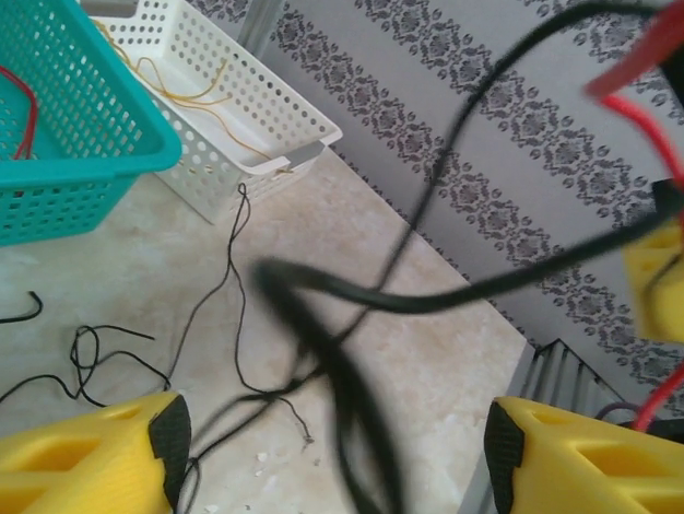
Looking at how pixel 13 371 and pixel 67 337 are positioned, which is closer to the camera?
pixel 13 371

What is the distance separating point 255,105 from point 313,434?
0.42 m

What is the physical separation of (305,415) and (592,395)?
1.531ft

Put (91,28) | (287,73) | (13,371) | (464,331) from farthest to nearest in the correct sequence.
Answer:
(287,73), (464,331), (91,28), (13,371)

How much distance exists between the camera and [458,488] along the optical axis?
37.1 centimetres

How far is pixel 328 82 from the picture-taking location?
29.05 inches

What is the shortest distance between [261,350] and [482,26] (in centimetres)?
52.7

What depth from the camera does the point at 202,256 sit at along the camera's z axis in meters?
0.39

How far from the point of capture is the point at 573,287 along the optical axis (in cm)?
62.8

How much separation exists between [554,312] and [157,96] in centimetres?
60.1

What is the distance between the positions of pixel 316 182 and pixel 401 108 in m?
0.21

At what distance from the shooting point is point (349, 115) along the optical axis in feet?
2.41

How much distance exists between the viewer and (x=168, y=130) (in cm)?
31.2

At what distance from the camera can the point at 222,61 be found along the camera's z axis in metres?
0.56

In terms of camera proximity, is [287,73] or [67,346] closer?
[67,346]

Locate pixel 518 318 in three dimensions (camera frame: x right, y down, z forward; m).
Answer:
(0.279, 0.097, 0.681)

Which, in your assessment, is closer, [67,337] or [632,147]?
[67,337]

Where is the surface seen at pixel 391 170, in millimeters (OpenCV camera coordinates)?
(83, -145, 722)

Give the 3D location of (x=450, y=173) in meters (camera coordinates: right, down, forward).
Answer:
(0.169, -0.130, 0.673)

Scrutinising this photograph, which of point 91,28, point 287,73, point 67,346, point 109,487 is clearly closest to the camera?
point 109,487

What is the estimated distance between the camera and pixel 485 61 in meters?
0.60

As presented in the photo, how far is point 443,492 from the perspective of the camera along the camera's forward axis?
359 millimetres

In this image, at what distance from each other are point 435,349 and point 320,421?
18.9 cm
